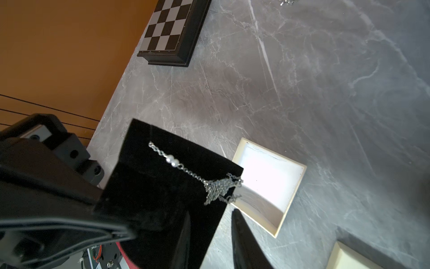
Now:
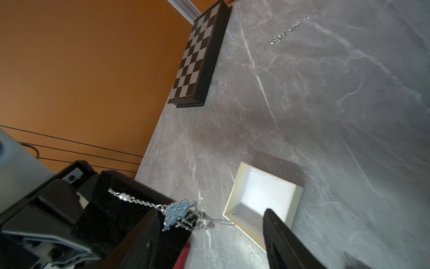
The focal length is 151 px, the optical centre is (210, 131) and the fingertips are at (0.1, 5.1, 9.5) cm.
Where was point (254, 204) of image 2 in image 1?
[248, 182]
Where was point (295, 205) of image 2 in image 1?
[298, 184]
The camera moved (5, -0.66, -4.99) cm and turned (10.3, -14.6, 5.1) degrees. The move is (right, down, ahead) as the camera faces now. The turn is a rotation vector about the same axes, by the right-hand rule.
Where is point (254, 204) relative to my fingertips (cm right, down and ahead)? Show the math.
Match in image 1: (248, 182)
Lens distortion: small
Without the rotation = (248, 182) rotated by (-10.3, 14.6, -5.1) degrees = (305, 217)
Disparity in x = 305 - 254 = 51 px
Pixels from centre = 305 - 210 = 95 px
Depth = (focal length * move right - pixels from centre * move ahead) / disparity = (151 * 5 - 95 * (-4.99)) / 51 = (755 - (-474.05)) / 51 = 1229.05 / 51 = 24.1 cm
Right of the camera ≈ 7.0 cm
Down from the camera ≈ 10.9 cm
From the fingertips = (right, down, depth) - fingertips = (7.0, 10.9, 24.1) - (0.1, 5.1, 9.5) = (6.9, 5.8, 14.6) cm
Is that point where the fingertips would close? no
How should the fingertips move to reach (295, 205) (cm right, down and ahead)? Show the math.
Match in image 1: (298, 184)
Lens distortion: small
Without the rotation = (298, 184) rotated by (-10.3, 14.6, -5.1) degrees = (381, 221)
Disparity in x = 381 - 295 = 86 px
Pixels from centre = 381 - 210 = 171 px
Depth = (focal length * move right - pixels from centre * move ahead) / disparity = (151 * 5 - 171 * (-4.99)) / 86 = (755 - (-853.29)) / 86 = 1608.29 / 86 = 18.7 cm
Right of the camera ≈ 10.6 cm
Down from the camera ≈ 8.6 cm
From the fingertips = (right, down, depth) - fingertips = (10.6, 8.6, 18.7) - (0.1, 5.1, 9.5) = (10.5, 3.5, 9.2) cm
Is that point where the fingertips would close? no
